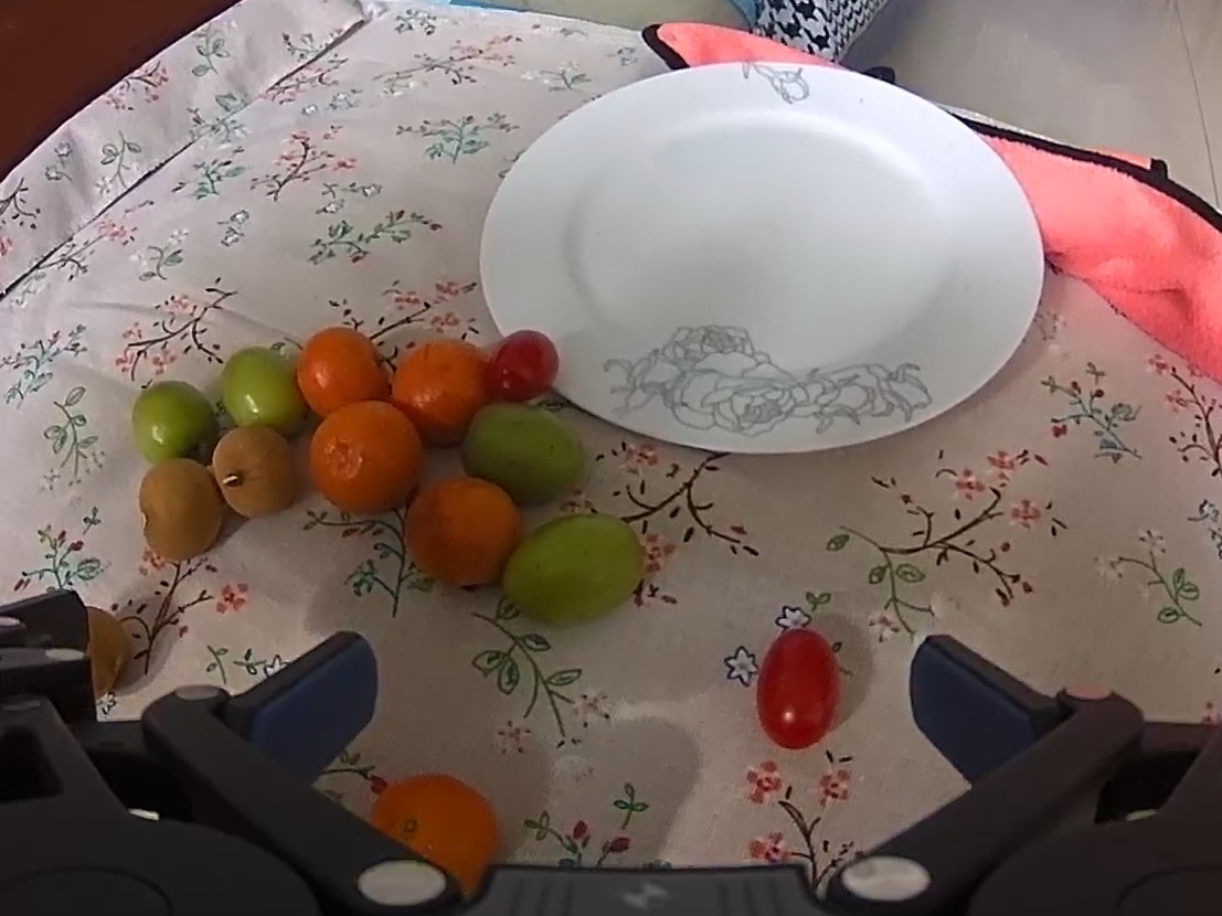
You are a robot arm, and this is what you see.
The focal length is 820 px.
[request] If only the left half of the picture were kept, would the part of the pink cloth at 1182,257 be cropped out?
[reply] yes
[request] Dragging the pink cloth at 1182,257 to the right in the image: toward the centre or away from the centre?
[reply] away from the centre
